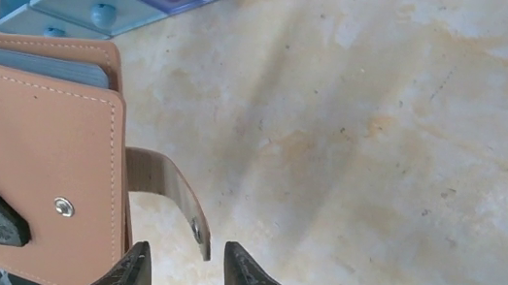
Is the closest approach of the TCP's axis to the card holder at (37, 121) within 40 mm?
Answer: Nope.
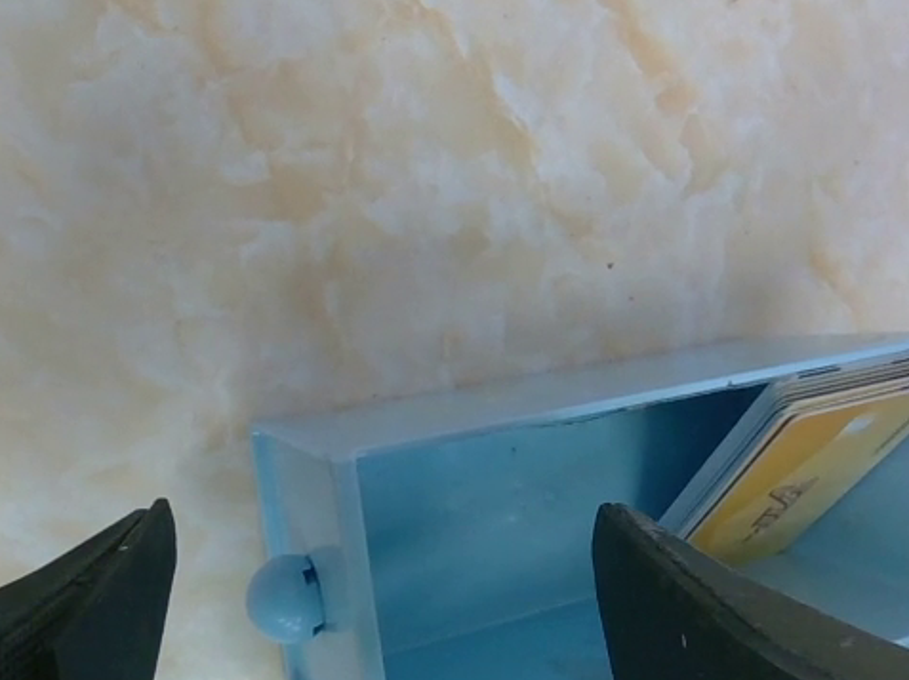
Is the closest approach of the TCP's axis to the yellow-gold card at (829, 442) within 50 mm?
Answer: Nope.
